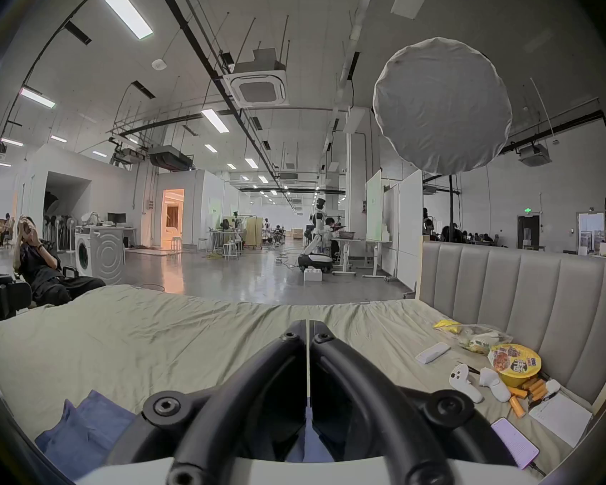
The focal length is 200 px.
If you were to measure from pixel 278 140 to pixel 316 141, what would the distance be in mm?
1491

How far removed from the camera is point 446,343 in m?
0.561

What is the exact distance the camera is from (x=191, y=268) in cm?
414.4

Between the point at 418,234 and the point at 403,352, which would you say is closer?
the point at 403,352

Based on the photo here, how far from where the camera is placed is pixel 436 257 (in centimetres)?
89.2

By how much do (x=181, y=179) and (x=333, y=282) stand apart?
6.612 meters

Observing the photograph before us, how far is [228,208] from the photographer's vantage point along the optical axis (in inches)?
291.73

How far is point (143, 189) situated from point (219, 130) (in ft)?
12.985

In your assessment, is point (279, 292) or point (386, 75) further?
point (279, 292)

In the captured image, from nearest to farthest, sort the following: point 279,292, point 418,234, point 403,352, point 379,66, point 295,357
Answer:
point 295,357 → point 403,352 → point 418,234 → point 279,292 → point 379,66

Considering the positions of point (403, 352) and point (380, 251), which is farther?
point (380, 251)

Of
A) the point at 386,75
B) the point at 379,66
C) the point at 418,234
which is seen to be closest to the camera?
the point at 386,75

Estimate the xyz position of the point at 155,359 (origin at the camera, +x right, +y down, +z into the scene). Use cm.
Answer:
(-44.1, 35.1, 43.7)

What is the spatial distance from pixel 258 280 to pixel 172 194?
5.709 metres

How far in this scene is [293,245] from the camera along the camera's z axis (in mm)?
7041

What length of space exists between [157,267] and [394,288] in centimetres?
489.5

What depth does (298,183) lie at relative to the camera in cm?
753.0

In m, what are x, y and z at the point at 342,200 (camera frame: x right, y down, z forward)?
(1.402, -1.485, 7.088)

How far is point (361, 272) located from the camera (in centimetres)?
422.5

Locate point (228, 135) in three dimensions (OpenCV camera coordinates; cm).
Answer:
(-274.9, -384.0, 640.6)

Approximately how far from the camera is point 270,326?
77.4 cm

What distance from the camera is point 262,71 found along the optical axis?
2352 millimetres

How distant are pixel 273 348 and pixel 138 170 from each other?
8.721 m
